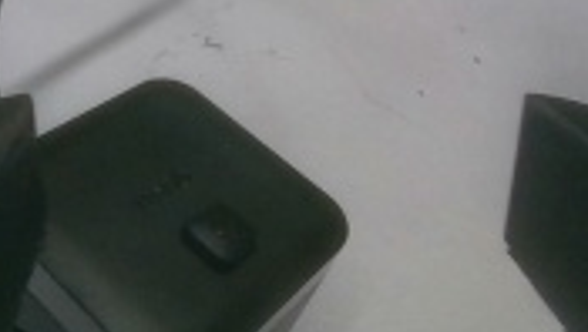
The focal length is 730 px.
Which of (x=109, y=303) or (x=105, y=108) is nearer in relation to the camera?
(x=109, y=303)

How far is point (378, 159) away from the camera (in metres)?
0.266

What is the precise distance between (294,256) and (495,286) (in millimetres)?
116

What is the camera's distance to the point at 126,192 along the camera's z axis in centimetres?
14.3

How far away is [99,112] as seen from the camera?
0.512 ft

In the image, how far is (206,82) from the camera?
0.263 m

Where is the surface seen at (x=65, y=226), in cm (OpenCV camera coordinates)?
(-4.3, 1.1, 13.3)

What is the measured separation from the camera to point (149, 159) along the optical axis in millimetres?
152

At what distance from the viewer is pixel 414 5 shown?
1.142 feet

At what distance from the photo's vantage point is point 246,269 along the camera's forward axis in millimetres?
142

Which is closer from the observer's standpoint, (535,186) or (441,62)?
(535,186)

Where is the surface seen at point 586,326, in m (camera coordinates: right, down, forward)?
(0.034, 0.019, 0.093)

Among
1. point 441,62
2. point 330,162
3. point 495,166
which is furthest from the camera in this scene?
point 441,62

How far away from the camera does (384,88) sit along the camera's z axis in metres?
0.296

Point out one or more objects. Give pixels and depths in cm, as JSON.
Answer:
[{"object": "cube", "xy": [183, 256], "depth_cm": 13.8}]

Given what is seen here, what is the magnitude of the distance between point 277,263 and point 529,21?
0.888 feet

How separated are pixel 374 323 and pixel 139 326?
10.5 centimetres
